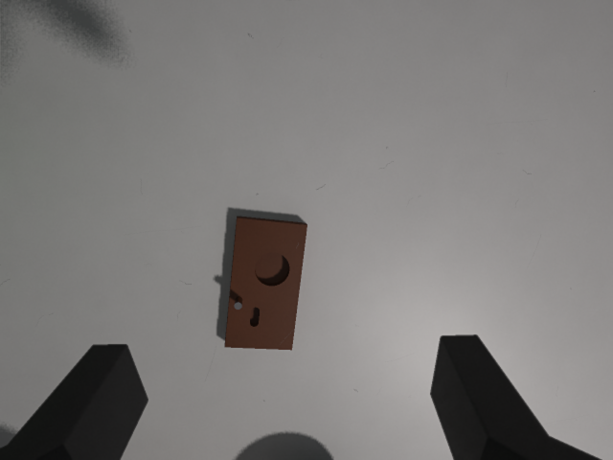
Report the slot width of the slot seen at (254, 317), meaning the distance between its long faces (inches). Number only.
0.3
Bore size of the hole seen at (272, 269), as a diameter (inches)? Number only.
1.1
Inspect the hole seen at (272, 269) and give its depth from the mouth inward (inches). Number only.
0.3
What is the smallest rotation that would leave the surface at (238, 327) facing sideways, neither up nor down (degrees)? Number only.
90
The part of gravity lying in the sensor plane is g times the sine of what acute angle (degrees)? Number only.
12
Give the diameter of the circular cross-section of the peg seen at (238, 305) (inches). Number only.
0.2
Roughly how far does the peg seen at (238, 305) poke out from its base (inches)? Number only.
0.5
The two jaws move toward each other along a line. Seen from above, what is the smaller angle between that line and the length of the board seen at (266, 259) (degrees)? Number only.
81
